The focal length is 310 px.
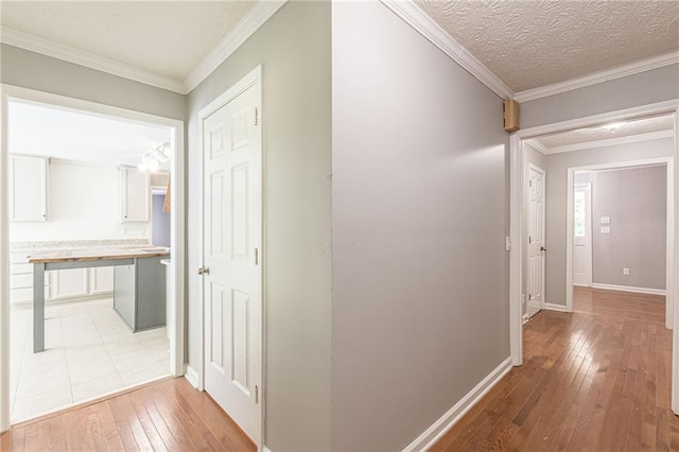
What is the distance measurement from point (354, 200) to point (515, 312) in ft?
7.32

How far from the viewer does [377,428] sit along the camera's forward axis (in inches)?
57.1

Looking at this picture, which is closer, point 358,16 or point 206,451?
point 358,16

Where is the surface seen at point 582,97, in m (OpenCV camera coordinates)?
(1.95, -1.03, 2.45)

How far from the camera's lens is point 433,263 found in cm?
180

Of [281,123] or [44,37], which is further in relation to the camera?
[44,37]

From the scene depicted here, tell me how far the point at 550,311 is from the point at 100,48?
19.3ft

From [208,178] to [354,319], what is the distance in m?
1.58

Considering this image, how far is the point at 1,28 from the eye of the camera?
180 centimetres

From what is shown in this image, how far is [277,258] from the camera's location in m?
1.57

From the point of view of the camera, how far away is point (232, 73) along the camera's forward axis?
1.97m

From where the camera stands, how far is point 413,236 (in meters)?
1.65

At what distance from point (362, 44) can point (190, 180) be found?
1.81 m

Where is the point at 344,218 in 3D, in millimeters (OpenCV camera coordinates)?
(20, -34, 1306)

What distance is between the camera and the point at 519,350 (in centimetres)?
277

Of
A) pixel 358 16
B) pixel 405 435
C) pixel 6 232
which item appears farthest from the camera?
pixel 6 232

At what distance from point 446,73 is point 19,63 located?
104 inches

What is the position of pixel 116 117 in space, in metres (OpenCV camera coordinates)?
(-1.65, -0.81, 2.26)

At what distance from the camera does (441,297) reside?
187cm

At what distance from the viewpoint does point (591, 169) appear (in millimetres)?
4477

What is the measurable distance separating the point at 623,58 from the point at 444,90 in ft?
4.63

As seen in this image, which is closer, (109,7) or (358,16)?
(358,16)

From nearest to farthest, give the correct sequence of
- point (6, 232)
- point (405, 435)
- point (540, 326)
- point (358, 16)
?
point (358, 16), point (405, 435), point (6, 232), point (540, 326)
